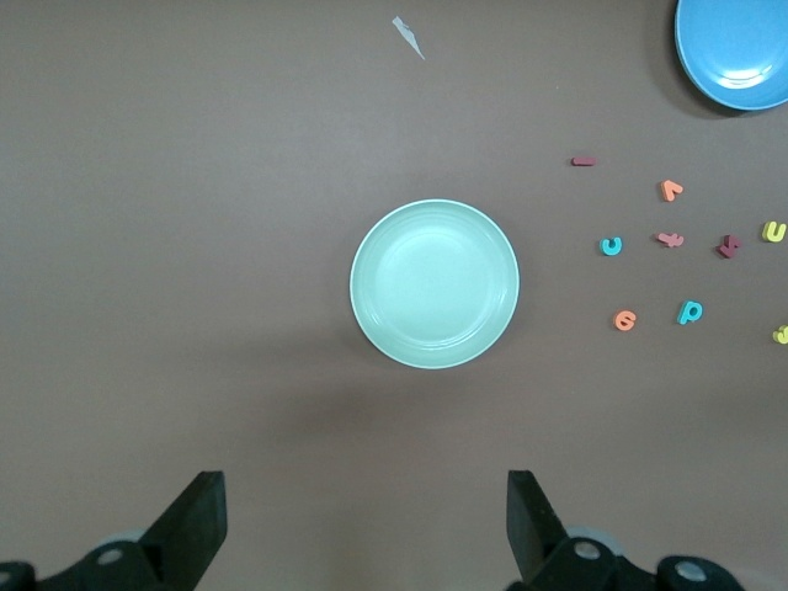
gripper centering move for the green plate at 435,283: 0.054 metres to the right; 0.047 metres up
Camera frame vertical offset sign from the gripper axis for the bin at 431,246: not in the image
